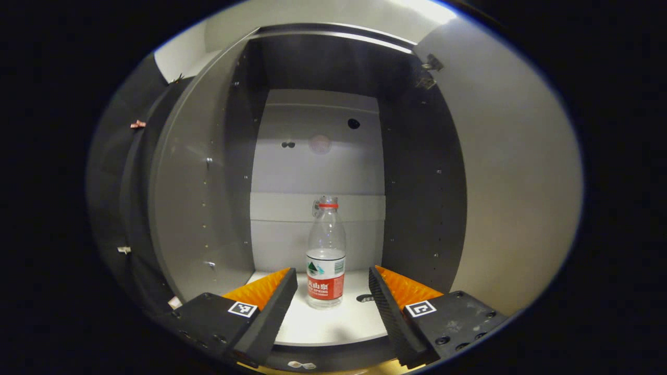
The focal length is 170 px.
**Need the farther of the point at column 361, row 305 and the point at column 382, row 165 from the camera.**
point at column 382, row 165

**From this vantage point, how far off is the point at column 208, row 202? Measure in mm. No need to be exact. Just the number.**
189

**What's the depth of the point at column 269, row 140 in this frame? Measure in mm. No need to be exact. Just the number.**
409

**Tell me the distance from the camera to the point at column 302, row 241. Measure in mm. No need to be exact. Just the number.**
392

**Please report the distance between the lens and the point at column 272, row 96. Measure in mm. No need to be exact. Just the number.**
423

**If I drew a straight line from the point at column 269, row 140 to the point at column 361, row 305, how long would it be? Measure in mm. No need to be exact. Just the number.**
484

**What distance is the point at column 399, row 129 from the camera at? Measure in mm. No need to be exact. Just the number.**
363

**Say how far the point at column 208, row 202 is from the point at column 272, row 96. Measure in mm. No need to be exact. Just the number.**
421

